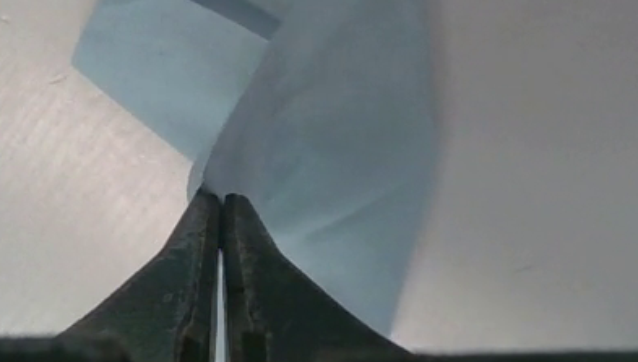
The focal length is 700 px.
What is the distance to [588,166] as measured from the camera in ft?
0.564

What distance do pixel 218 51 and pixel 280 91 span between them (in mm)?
18

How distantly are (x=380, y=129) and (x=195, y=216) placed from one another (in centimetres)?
6.2

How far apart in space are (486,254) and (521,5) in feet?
0.197

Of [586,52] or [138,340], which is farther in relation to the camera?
[586,52]

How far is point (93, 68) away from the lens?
0.561 ft

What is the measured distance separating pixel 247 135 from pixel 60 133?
1.99 inches

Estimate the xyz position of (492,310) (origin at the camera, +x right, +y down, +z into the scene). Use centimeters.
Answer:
(4.2, 3.2, 18.3)

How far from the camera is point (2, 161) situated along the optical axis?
7.06 inches

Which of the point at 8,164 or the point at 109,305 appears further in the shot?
the point at 8,164

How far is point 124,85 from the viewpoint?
17.1cm

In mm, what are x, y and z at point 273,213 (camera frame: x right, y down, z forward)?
(-12, 8, 176)

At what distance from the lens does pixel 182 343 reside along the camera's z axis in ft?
0.244

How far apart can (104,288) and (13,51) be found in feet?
0.224

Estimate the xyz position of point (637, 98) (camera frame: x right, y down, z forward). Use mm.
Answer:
(71, -19, 167)

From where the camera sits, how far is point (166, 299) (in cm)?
8.8

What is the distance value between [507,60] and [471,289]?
0.188 feet

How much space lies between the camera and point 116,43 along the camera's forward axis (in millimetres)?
168

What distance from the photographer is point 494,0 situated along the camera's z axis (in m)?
0.162

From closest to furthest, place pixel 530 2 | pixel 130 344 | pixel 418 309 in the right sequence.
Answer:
pixel 130 344 → pixel 530 2 → pixel 418 309

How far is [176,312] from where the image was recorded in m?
0.085

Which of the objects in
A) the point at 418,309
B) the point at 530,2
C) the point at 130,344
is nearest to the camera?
the point at 130,344
